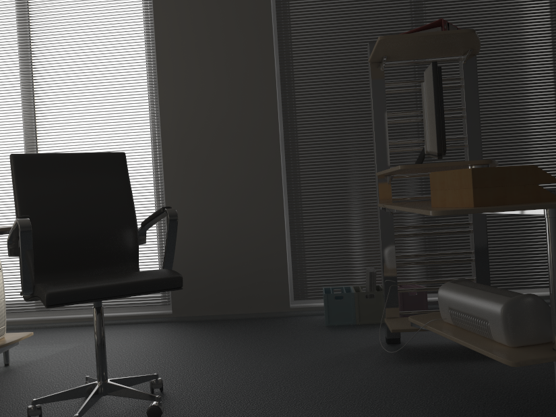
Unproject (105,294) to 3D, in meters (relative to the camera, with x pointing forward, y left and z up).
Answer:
(2.04, 0.59, -0.29)

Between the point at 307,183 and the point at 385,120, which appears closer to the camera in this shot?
the point at 385,120

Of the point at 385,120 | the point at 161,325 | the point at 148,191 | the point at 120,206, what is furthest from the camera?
the point at 148,191

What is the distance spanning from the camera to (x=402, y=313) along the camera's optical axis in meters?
3.14

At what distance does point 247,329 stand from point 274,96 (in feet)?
5.01

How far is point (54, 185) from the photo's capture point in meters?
2.49

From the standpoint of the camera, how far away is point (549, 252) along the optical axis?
1.84m

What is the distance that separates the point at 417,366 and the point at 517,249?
5.40 ft

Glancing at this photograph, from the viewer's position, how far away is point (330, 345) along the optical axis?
3.18m

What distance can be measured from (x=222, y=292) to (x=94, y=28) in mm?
2031

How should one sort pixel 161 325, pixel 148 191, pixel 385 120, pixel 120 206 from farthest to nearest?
pixel 148 191
pixel 161 325
pixel 385 120
pixel 120 206

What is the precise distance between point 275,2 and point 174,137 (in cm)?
115

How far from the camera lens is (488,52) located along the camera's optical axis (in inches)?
156

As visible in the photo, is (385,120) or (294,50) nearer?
(385,120)

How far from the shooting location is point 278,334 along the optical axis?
11.5ft

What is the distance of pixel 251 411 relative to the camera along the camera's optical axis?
2.26 meters

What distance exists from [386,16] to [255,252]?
1.80m

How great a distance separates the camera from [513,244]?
3993 mm

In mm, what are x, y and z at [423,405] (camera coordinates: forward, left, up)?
(2227, -536, -723)

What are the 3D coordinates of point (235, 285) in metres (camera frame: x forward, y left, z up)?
(4.02, 0.29, -0.51)

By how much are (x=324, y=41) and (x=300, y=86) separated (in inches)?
13.3

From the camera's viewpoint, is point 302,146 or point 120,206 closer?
point 120,206

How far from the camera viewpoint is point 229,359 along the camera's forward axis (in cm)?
300
